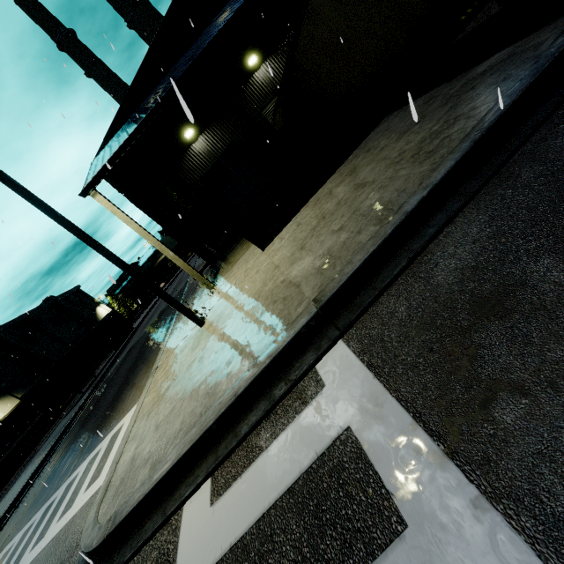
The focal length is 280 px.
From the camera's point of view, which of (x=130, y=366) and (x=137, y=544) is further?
(x=130, y=366)

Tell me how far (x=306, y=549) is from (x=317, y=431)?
33.3 inches

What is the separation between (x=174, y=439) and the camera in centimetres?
436

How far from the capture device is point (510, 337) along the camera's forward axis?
1965 mm

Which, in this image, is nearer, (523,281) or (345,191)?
(523,281)

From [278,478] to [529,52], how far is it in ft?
21.3

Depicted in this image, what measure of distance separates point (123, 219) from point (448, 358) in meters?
10.8

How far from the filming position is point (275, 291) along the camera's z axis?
545cm

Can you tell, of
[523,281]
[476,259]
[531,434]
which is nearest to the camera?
[531,434]

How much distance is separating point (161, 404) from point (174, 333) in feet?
17.1

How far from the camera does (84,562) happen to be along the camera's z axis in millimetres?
4320

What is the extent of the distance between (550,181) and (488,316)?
1.55m

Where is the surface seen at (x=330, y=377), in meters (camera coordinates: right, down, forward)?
(0.53, 1.04, 3.06)

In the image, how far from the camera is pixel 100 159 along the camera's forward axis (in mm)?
12109

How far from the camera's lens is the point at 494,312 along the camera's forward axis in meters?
2.17

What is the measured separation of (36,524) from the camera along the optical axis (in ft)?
27.2

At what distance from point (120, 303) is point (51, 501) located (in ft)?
241

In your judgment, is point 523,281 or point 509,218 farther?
point 509,218

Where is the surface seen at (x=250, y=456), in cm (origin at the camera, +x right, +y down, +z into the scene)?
(-35, 197, 319)

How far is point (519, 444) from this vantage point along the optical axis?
1.56 meters

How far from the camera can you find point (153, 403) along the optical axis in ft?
21.6

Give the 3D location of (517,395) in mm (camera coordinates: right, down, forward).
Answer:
(1435, 689, 1717)

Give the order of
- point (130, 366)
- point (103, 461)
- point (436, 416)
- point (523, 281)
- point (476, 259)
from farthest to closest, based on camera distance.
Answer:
point (130, 366) > point (103, 461) > point (476, 259) > point (523, 281) > point (436, 416)
